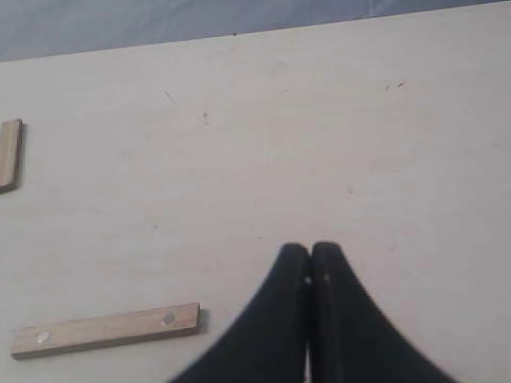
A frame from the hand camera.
the wooden stick at pixel 178,320 in-plane gripper correction (centimeters) ... left by 8.1 / down by 14.3
gripper advance to level with the wooden stick at pixel 178,320 (centimeters) ... 16.6
